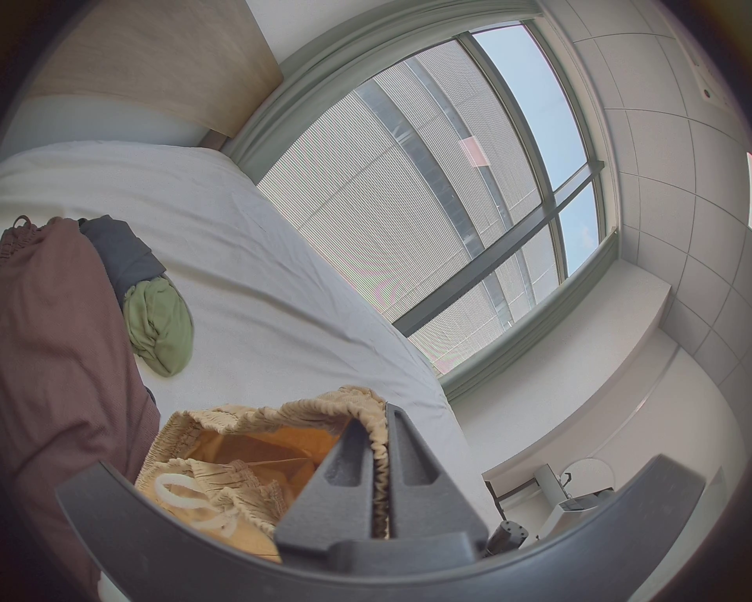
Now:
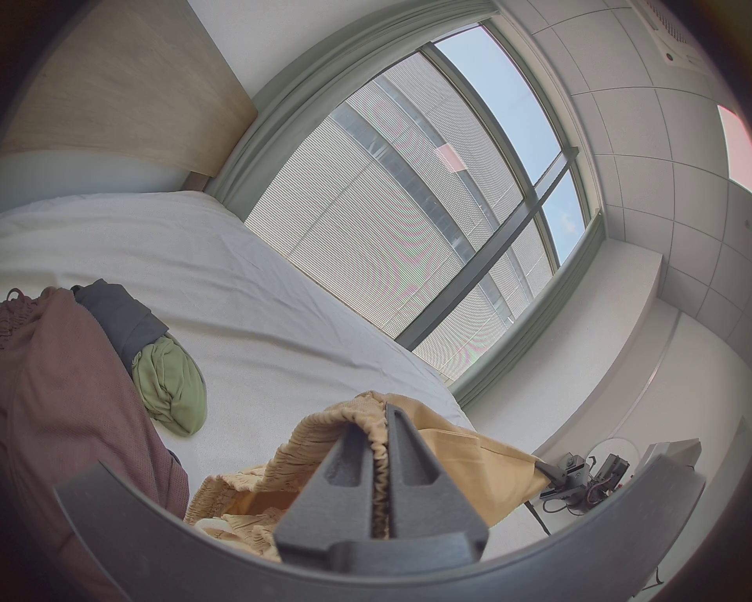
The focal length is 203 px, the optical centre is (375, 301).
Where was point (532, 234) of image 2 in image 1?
[545, 240]
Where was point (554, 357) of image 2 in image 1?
[546, 368]
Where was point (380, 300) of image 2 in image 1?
[382, 282]
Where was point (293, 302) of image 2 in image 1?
[295, 269]
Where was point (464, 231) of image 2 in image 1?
[477, 228]
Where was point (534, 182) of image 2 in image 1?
[554, 189]
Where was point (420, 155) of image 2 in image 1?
[443, 143]
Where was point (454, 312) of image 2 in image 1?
[455, 306]
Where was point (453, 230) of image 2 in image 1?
[467, 226]
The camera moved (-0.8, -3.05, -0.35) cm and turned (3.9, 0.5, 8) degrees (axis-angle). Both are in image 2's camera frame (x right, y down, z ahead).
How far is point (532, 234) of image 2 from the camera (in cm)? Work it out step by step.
Match in image 1: (545, 240)
Lens distortion: too large to triangulate
Estimated depth ≈ 148.9 cm
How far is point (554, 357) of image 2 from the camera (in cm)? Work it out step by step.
Match in image 1: (546, 368)
Lens distortion: too large to triangulate
Estimated depth ≈ 154.9 cm
